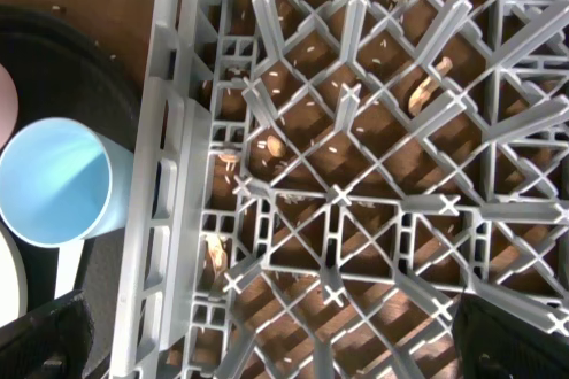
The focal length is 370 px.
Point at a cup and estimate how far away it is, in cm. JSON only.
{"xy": [66, 169], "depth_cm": 26.7}
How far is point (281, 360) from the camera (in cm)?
27.7
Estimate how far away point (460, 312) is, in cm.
9.2
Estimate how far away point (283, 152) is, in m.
0.287
